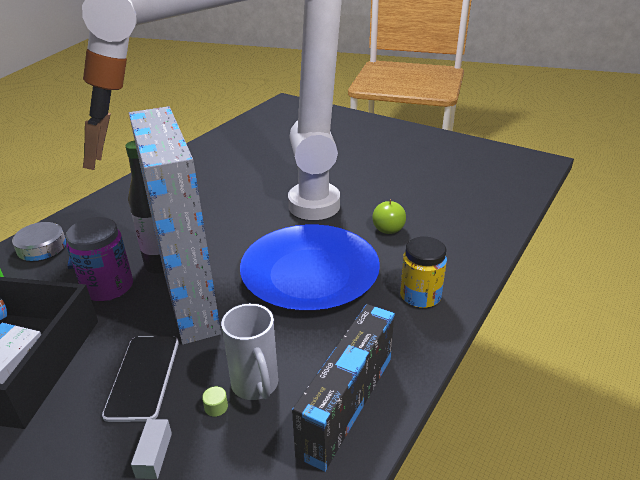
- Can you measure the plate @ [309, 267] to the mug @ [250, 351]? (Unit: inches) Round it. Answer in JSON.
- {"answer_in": 12}
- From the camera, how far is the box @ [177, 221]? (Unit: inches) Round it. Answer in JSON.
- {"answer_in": 28}
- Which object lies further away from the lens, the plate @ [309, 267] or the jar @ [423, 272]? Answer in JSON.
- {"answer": "plate"}
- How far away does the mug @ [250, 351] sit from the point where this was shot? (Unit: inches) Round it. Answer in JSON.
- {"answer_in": 27}
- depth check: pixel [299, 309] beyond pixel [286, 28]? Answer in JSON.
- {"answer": false}
